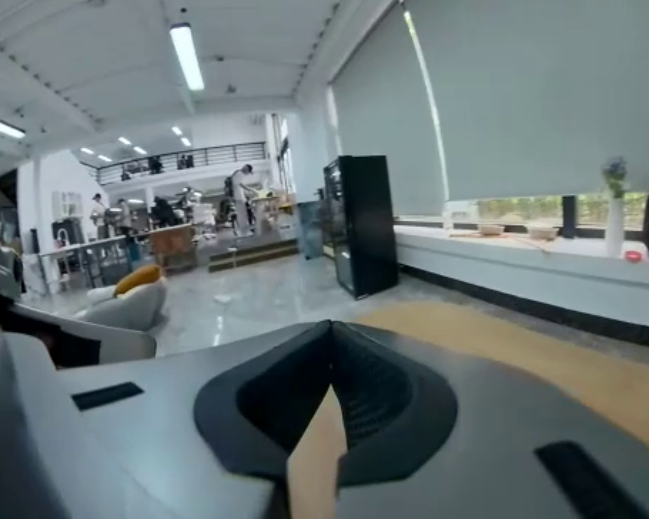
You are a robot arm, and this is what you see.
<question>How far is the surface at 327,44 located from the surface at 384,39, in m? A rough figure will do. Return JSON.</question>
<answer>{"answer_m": 0.8}</answer>
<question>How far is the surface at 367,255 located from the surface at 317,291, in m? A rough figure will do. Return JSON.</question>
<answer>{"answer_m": 0.6}</answer>
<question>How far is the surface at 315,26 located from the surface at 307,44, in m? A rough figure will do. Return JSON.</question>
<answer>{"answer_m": 0.4}</answer>
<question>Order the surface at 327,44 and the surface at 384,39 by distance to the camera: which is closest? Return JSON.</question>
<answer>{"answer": "surface at 384,39"}</answer>
